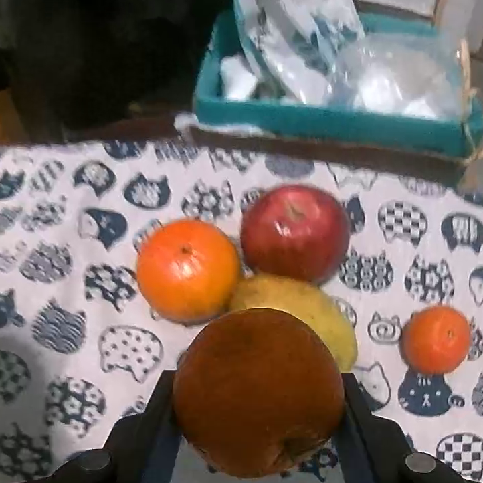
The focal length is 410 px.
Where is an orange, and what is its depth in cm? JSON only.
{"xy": [186, 263], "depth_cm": 23.6}
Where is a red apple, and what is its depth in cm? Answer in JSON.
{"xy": [294, 233], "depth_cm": 24.5}
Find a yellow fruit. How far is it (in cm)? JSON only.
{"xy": [301, 299], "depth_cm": 21.8}
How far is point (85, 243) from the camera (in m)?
0.29
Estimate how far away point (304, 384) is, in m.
0.09
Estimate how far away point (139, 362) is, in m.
0.25
